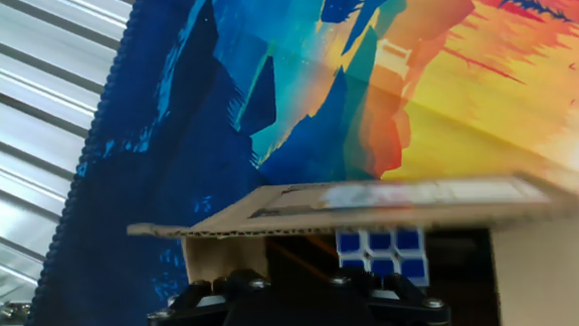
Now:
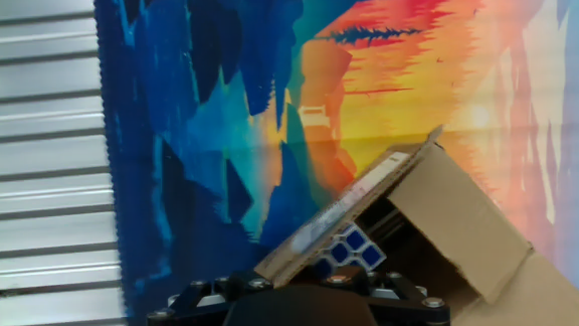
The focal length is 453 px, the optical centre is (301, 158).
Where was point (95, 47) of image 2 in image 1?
out of view
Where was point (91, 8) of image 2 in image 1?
out of view
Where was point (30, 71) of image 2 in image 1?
out of view
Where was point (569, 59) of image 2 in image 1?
out of view
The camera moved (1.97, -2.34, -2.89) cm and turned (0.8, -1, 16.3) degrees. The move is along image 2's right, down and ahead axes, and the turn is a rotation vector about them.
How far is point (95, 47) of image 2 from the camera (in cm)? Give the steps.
In image 1: out of view, so can't triangulate
Depth ≈ 46.3 cm
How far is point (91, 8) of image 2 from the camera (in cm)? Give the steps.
In image 1: out of view, so can't triangulate
Depth ≈ 46.1 cm
